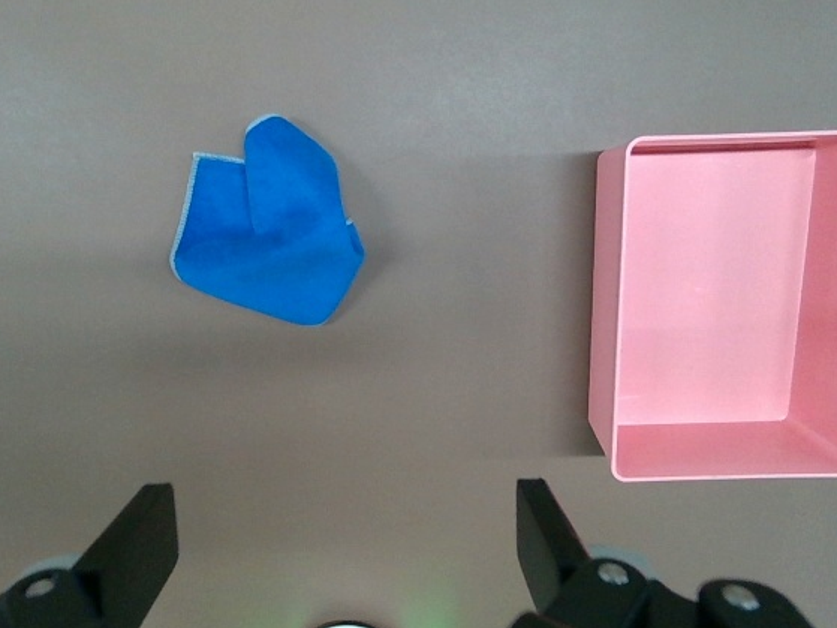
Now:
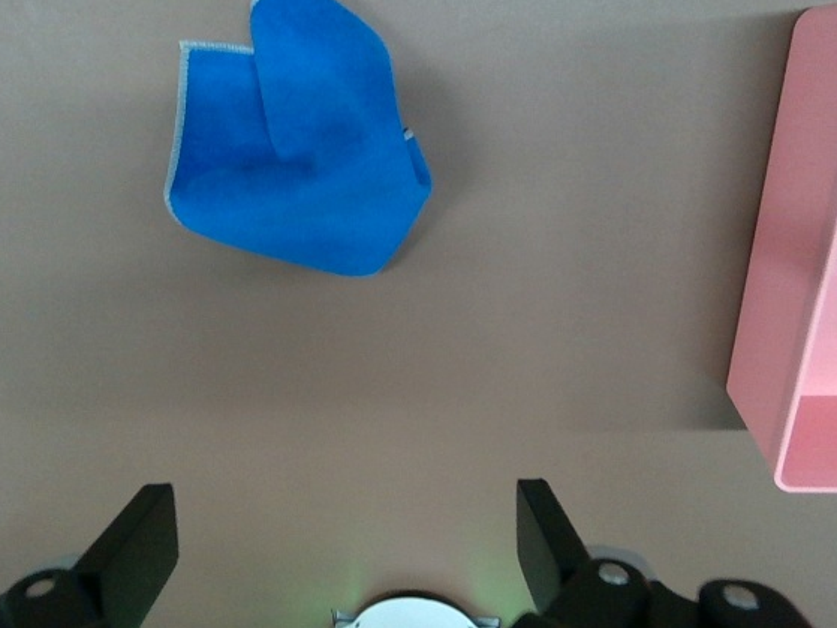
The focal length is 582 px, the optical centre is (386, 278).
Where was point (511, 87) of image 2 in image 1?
[419, 192]
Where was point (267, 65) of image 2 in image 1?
[254, 169]
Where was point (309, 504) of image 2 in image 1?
[259, 530]
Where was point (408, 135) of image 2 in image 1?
[348, 222]
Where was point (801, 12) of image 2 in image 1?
[599, 153]
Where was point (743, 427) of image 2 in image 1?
[604, 453]
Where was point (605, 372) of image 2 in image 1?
[497, 406]
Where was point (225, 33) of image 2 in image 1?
[225, 149]
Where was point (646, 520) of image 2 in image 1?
hidden
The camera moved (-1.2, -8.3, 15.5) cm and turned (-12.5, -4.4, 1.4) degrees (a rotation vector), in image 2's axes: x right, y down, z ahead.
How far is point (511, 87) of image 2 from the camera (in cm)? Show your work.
Match in image 1: (419, 192)
Lens distortion: small
Without the rotation = (419, 192) rotated by (12.5, 4.4, -1.4) degrees = (464, 53)
Disparity in x = 464 - 511 = -47 px
Pixels from centre = 464 - 386 = 78 px
Depth = (focal length * move right - pixels from centre * move ahead) / disparity = (582 * (-1.2) - 78 * 15.5) / (-47) = (-698.4 - 1209) / (-47) = -1907.4 / (-47) = 40.6 cm
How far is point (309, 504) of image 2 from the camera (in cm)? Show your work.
Match in image 1: (259, 530)
Lens distortion: small
Without the rotation = (259, 530) rotated by (12.5, 4.4, -1.4) degrees = (316, 390)
Disparity in y = 390 - 504 = -114 px
Pixels from centre = 390 - 278 = 112 px
Depth = (focal length * move down - pixels from centre * move ahead) / disparity = (582 * (-8.3) - 112 * 15.5) / (-114) = (-4830.6 - 1736) / (-114) = -6566.6 / (-114) = 57.6 cm
